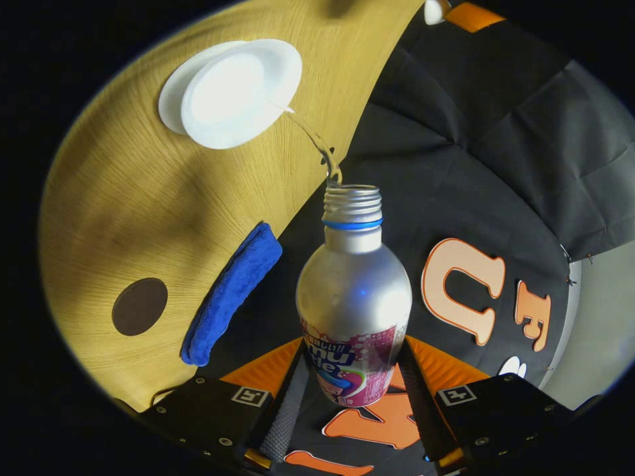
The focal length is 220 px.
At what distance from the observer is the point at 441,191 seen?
472mm

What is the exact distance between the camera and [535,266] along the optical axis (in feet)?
1.343

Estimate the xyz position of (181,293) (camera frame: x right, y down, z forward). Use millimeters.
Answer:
(-197, 85, 250)

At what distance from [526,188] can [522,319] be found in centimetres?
44.1

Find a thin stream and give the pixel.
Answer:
(316, 140)

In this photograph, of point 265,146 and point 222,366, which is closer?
point 265,146

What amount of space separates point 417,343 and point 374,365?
0.036 metres

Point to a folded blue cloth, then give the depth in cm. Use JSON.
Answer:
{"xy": [232, 292], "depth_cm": 34.7}

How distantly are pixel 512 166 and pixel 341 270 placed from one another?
63.9 centimetres

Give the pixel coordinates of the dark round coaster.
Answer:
(140, 306)

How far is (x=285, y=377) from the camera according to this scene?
0.282 ft

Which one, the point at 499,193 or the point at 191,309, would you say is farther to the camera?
the point at 499,193

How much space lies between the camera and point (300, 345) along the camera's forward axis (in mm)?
122

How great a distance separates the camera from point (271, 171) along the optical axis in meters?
0.295

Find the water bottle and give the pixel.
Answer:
[354, 299]

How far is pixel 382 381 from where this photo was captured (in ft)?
0.346

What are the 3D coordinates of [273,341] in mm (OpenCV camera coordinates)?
(-88, 213, 345)

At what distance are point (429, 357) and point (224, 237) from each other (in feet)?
0.952

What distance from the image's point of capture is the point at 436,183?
0.476 metres

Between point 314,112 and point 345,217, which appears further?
point 314,112

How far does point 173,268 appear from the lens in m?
0.215
